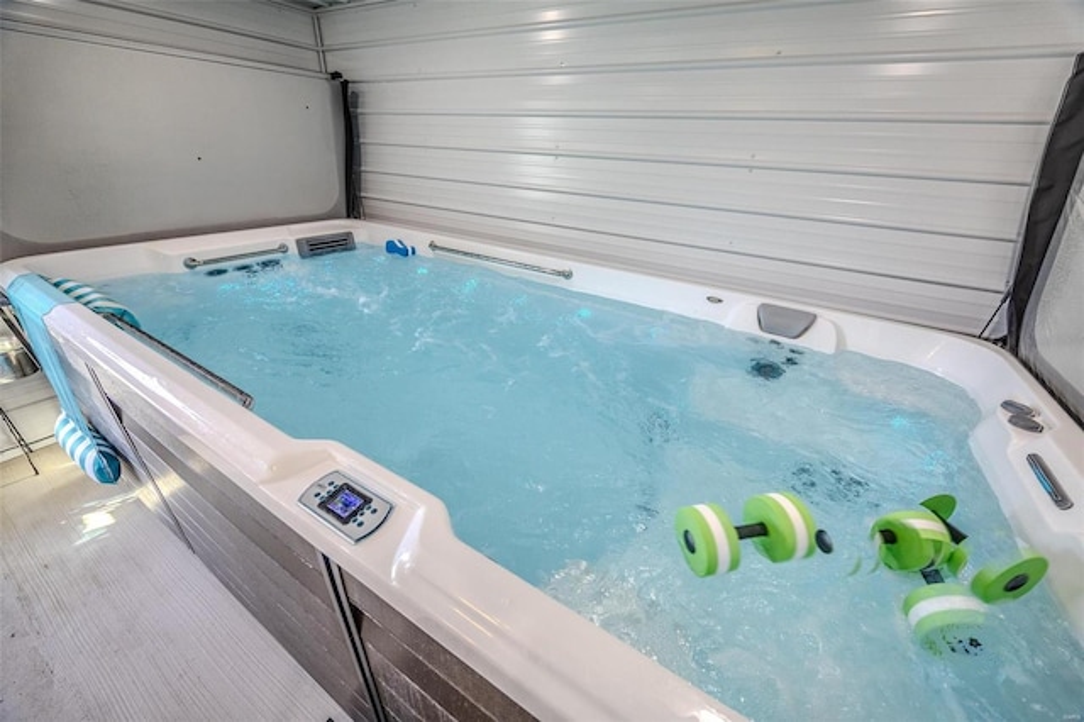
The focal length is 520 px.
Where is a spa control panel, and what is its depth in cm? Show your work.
Position in the image: (346, 505)
Edge pixels: (307, 488), (383, 522)
Span in pixels = √((383 - 307)² + (522 - 488)²) = 83 px
Actual span ≈ 18.8 cm
Depth = focal length · actual span / span in pixels = 520 · 18.8 / 83 = 117.8 cm
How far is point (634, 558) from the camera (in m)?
1.556
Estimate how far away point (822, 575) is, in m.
1.494
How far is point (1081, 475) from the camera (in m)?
1.479
